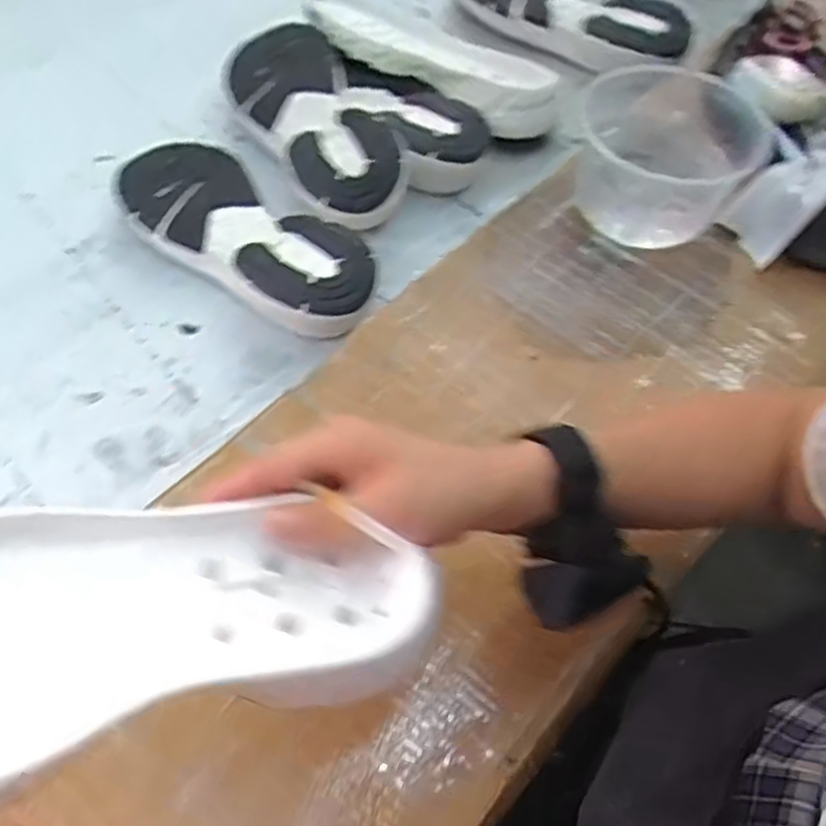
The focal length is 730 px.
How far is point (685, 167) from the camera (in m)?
0.520
